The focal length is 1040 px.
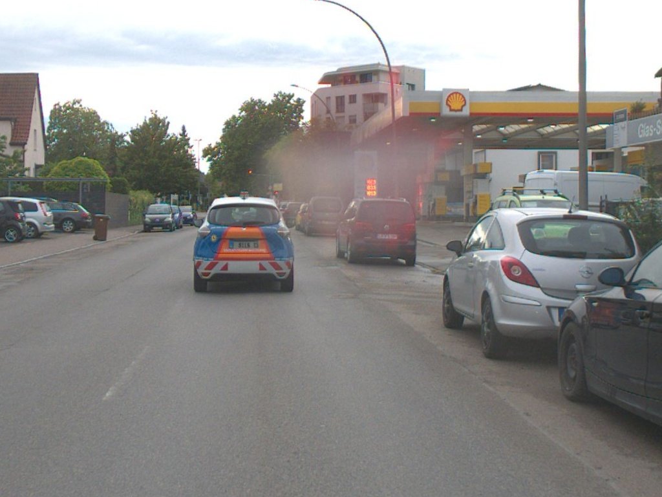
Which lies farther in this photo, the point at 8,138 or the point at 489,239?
the point at 8,138

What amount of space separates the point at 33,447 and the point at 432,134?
183 feet

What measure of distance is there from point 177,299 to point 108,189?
48.7 m

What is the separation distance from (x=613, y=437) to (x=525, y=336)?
346 cm

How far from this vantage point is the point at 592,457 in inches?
252

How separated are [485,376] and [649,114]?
37015mm

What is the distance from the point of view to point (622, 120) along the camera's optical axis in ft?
141

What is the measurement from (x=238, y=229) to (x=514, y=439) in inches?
416

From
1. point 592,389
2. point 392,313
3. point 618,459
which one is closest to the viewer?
point 618,459

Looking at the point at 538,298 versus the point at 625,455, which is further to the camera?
the point at 538,298

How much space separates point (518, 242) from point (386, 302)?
5689 mm

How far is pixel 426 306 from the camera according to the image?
15.5 meters

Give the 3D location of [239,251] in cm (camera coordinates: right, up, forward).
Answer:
(-148, -4, 1678)

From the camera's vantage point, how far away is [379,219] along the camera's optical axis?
86.6 ft

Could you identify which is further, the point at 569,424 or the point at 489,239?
the point at 489,239

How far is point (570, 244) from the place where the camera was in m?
11.5

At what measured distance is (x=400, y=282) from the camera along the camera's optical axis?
2017 cm

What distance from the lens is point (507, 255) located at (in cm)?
1045

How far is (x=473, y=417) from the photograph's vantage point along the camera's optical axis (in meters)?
7.50

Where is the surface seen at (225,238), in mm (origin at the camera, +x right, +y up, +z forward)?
(-1713, 158, 16850)

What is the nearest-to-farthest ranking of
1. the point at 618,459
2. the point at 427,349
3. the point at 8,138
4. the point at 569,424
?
the point at 618,459 < the point at 569,424 < the point at 427,349 < the point at 8,138

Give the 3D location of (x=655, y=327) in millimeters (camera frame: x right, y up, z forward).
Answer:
(2074, -482, 6841)

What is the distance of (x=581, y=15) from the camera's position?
19625 mm
